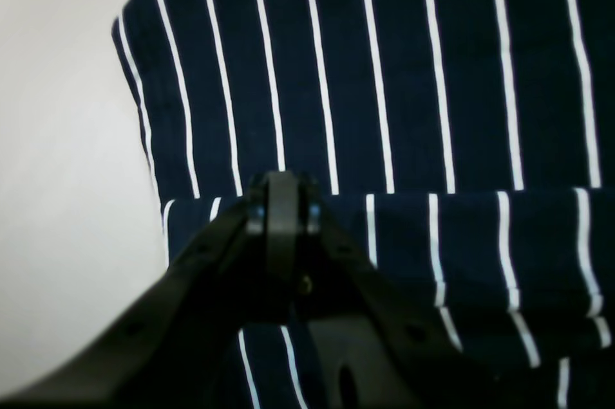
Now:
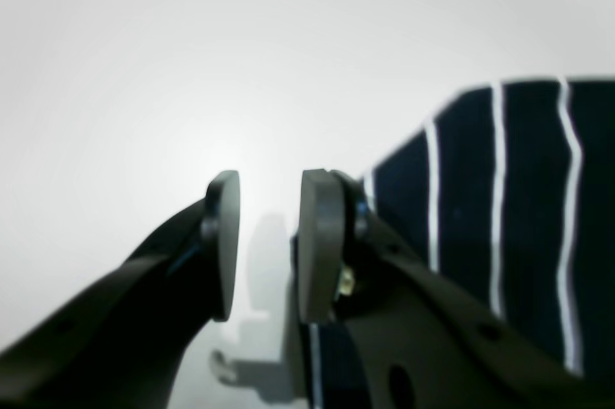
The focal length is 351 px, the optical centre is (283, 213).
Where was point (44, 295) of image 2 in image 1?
[15, 6]
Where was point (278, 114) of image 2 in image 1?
out of view
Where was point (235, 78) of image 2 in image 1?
out of view
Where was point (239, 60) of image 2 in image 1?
out of view
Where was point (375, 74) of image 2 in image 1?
out of view
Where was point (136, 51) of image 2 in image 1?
out of view
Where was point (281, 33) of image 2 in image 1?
out of view
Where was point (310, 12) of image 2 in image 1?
out of view
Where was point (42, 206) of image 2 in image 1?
out of view
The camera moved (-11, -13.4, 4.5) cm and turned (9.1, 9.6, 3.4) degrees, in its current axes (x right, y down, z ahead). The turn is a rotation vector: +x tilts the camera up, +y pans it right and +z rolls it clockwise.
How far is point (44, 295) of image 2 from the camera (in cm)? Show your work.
In image 1: (15, 6)
Lens distortion: small
Without the rotation = (15, 6) rotated by (-9.1, -9.6, -3.4) degrees = (-76, 68)
Parallax in y = 68 − 295 = -227 px
Pixels from centre = 68 − 213 = -145 px
Depth = (focal length × move down − pixels from centre × move ahead) ÷ parallax = (351 × (-13.4) − (-145) × 4.5) ÷ (-227) = (-4703.4 − (-652.5)) ÷ (-227) = -4050.9 ÷ (-227) = 17.8 cm
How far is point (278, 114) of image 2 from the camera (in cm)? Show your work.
In image 1: out of view, so can't triangulate
Depth ≈ 17.5 cm
